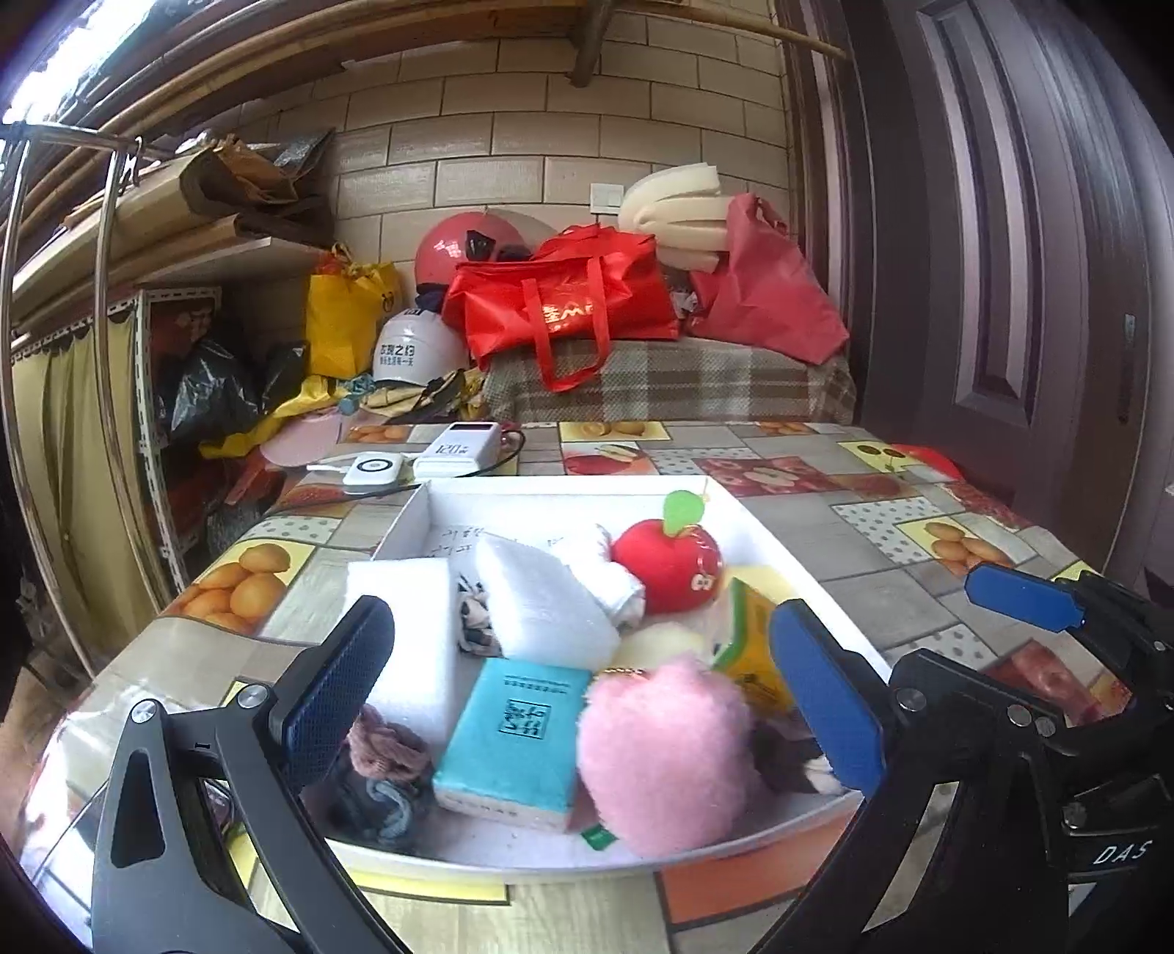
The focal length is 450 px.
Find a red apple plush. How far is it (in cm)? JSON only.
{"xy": [670, 555], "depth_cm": 25.1}
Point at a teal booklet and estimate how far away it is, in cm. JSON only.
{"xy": [507, 766], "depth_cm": 13.7}
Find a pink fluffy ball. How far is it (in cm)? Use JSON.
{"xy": [662, 743], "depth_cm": 12.0}
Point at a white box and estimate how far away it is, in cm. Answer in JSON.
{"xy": [442, 518], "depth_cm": 36.8}
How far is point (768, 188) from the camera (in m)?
0.985
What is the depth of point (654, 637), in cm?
20.9
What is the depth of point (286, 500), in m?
0.403
